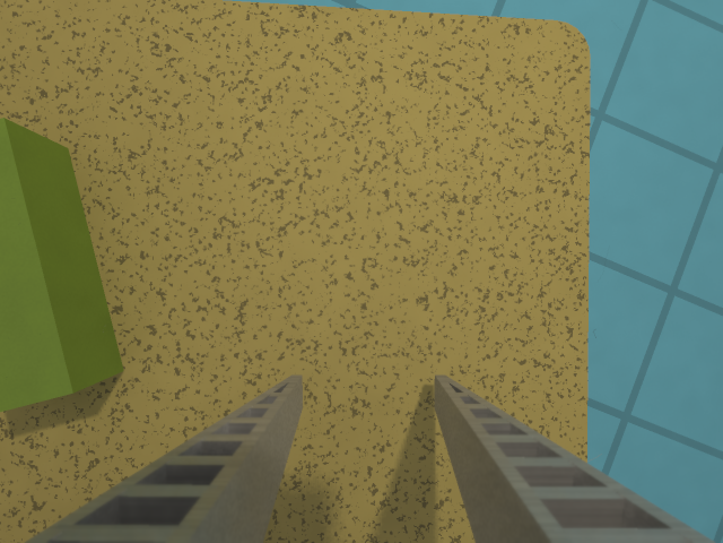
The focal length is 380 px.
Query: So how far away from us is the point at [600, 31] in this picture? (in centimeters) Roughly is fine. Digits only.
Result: 14
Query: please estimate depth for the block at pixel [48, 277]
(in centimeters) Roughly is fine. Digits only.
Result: 11
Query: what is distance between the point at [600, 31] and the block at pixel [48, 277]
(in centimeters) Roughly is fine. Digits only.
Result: 21
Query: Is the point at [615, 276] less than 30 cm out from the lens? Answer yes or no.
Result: yes
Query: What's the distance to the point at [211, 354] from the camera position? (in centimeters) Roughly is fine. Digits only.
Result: 13
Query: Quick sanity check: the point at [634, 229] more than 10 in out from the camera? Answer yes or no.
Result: no
